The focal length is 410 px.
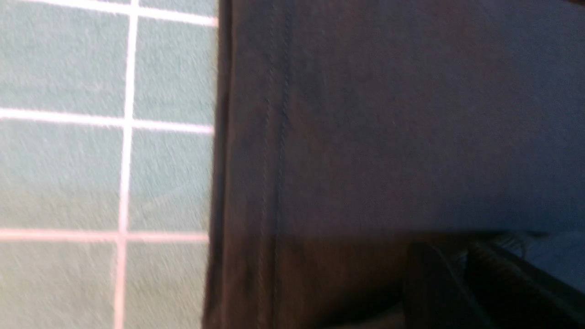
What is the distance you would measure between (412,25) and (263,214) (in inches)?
3.89

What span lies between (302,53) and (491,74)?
85 mm

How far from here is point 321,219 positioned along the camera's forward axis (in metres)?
0.16

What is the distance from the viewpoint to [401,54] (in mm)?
170

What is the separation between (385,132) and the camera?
165 mm

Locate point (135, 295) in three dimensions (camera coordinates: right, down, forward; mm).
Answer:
(-56, 45, 147)

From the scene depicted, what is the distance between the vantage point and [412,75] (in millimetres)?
171

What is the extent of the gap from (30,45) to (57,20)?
12mm

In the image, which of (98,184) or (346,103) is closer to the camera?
(98,184)

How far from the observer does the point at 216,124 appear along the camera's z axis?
6.03 inches

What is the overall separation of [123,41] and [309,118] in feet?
0.23

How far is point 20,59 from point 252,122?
0.08 metres

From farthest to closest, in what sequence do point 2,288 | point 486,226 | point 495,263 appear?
point 486,226 → point 2,288 → point 495,263

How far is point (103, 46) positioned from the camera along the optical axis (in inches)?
5.65

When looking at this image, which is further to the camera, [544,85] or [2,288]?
[544,85]

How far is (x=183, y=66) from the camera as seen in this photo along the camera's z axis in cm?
15.0

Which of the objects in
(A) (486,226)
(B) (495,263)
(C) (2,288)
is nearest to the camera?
(B) (495,263)

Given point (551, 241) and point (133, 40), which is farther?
point (551, 241)

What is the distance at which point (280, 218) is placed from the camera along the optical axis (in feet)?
0.50

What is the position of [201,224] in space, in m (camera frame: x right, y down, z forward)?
(-0.034, 0.020, 0.152)

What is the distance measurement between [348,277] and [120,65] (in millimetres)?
114

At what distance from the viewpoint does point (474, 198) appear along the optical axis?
0.17 meters

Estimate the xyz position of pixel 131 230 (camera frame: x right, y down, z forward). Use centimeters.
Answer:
(-5.7, 2.2, 14.6)
